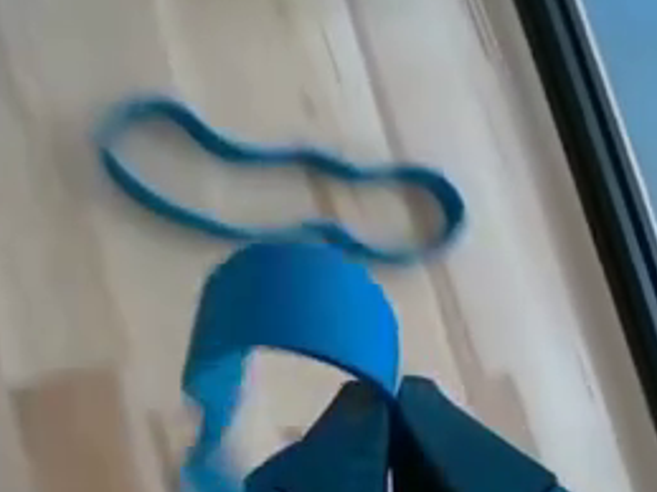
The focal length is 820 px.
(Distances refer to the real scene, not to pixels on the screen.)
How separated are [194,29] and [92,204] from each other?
3.47 inches

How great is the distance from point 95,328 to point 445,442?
0.24 metres

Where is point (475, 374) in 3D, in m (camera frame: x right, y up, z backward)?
(0.064, -0.056, -0.359)

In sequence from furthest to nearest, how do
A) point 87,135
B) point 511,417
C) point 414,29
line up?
point 414,29, point 511,417, point 87,135

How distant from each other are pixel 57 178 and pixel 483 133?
196 millimetres

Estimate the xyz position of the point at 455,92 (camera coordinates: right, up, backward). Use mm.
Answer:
(59, 72, -390)

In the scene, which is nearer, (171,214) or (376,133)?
(171,214)

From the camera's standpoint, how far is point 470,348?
0.36m

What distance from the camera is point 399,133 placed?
372mm

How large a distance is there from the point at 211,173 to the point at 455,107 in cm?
12.5

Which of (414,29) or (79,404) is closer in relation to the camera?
(79,404)

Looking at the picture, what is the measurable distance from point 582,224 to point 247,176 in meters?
0.17

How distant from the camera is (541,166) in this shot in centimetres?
40.1

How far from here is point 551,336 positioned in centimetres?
38.0

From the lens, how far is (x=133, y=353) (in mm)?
302

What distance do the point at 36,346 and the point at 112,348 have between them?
0.087 feet

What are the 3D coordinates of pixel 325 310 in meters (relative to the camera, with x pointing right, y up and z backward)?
(0.000, -0.008, -0.106)

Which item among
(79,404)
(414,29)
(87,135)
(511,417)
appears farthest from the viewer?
(414,29)

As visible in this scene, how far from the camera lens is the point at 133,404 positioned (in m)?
0.30

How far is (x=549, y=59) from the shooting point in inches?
16.13

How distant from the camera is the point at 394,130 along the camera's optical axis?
1.220ft

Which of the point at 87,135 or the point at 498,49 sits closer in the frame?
the point at 87,135

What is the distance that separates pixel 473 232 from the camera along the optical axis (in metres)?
0.38
